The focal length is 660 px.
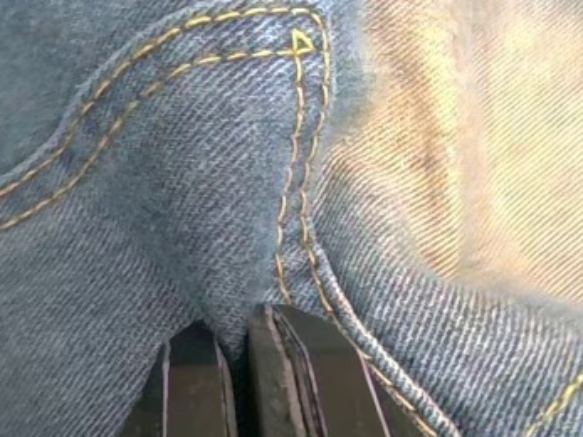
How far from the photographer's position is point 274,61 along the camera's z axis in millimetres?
93

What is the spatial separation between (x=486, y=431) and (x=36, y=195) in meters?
0.08

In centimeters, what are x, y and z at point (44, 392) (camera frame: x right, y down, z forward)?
(-4.1, 2.9, 10.2)

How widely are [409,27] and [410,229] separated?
33mm

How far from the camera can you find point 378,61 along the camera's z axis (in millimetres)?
108

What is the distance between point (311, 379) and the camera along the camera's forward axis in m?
0.07

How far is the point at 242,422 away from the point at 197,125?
4.0 centimetres

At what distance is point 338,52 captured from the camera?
10.2cm

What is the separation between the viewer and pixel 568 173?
0.413ft

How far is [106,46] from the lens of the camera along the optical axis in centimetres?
10.0

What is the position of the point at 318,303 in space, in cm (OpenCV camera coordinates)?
(0.4, 1.2, 9.4)

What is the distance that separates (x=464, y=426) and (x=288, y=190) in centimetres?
4.0

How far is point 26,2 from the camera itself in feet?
0.37

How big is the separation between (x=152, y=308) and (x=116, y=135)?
0.090 ft

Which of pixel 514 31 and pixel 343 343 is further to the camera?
pixel 514 31

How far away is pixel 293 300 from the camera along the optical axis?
0.09m

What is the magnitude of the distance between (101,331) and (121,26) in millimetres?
48

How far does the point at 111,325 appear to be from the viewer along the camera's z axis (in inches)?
4.07

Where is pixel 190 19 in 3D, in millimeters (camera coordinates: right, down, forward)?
(-14, -28, 92)

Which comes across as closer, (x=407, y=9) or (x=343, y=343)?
(x=343, y=343)

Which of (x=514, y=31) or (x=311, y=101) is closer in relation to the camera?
(x=311, y=101)
